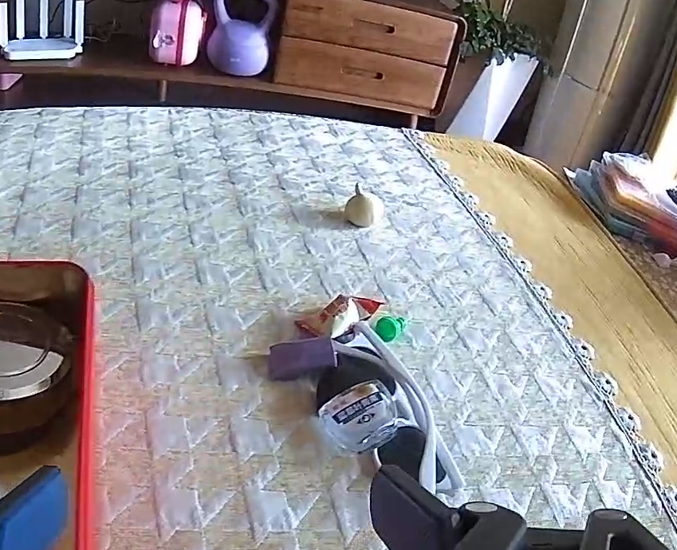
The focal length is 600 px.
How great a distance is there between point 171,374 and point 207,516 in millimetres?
92

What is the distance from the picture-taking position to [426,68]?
1702 millimetres

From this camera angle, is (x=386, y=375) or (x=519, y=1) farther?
(x=519, y=1)

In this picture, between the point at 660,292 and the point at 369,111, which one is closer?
the point at 660,292

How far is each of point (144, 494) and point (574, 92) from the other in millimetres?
1889

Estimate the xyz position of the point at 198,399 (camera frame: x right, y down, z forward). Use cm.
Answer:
(-7.5, 6.8, 31.3)

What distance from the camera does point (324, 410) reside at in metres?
0.318

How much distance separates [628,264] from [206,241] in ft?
1.461

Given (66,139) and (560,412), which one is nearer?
(560,412)

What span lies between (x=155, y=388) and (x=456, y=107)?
5.570 ft

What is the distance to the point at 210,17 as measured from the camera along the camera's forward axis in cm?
159.5

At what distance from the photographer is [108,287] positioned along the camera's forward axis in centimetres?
36.6

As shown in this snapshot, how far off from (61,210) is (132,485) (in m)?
0.249

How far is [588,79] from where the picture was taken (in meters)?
1.735

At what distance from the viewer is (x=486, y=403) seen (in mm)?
368

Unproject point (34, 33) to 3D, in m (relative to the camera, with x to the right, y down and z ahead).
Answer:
(-0.891, -0.773, 1.564)

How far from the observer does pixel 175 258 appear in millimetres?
406

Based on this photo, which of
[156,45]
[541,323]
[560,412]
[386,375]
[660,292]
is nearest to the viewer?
[386,375]

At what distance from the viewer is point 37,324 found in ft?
0.919

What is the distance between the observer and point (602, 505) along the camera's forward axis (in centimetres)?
32.4

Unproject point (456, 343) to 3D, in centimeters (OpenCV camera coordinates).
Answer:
(8.3, 4.6, 40.9)

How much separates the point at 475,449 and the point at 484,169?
41.2 centimetres

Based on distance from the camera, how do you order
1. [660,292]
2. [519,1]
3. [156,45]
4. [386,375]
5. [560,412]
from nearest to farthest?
[386,375] < [560,412] < [660,292] < [156,45] < [519,1]
